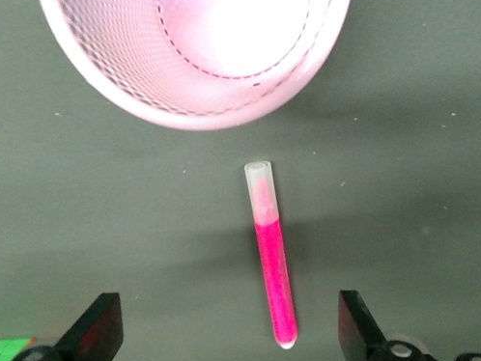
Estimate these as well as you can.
Q: Does the cup come before or after the image centre in a right-to-left scan?
A: after
Q: After a horizontal flip (left swapped with right), which half of the image would the cup be in, left or right?
A: right
